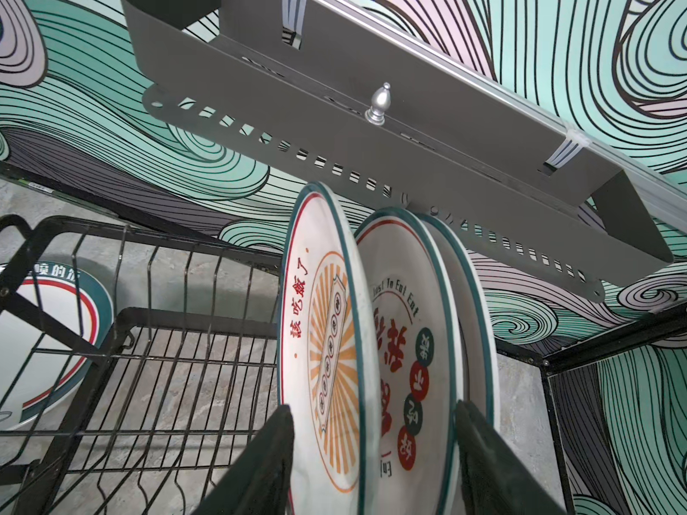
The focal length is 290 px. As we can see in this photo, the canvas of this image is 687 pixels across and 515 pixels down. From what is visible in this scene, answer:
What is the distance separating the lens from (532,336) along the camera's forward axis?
58.2 centimetres

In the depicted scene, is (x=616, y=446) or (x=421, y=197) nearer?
(x=421, y=197)

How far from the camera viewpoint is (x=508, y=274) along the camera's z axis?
46.7cm

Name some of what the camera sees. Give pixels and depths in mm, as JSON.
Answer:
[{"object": "red-marked plate", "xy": [399, 356], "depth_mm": 148}, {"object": "sunburst plate", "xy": [329, 347], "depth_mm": 158}]

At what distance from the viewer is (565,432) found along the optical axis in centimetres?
54.7

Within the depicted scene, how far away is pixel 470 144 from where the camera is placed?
280 millimetres

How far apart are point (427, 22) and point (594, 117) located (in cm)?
19.0

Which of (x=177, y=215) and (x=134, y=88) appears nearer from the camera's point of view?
(x=134, y=88)

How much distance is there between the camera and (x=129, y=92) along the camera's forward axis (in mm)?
376

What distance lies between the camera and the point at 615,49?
226 millimetres

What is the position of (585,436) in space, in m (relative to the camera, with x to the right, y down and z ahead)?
(0.463, 0.320, 0.515)

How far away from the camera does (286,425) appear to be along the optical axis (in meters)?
0.09

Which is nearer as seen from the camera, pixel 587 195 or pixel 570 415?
pixel 587 195

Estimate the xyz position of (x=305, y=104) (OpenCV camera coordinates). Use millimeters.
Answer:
(-21, -83, 169)

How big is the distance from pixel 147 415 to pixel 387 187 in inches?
15.72

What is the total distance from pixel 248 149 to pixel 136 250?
0.40 metres

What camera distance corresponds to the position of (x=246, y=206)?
482 mm

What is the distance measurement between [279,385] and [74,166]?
1.668 ft
